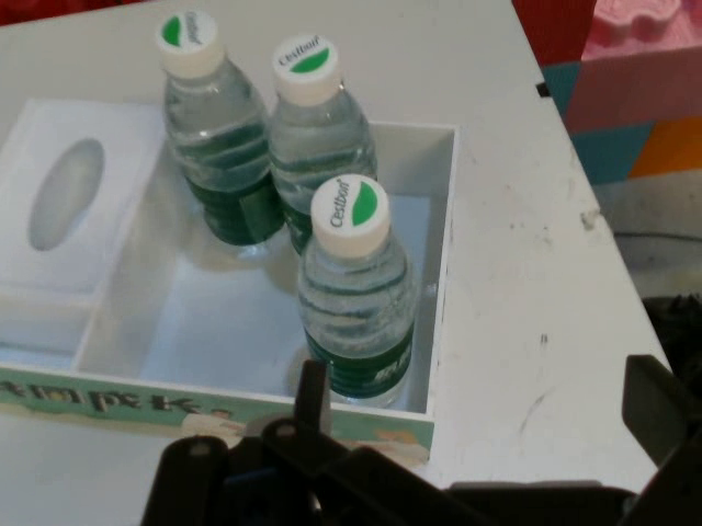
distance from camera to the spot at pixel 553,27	83.5 centimeters
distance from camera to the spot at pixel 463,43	57.6 centimeters
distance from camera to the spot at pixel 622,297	44.7 centimeters
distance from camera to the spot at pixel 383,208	26.8 centimeters
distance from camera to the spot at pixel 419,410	41.3 centimeters
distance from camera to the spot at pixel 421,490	10.3 centimeters
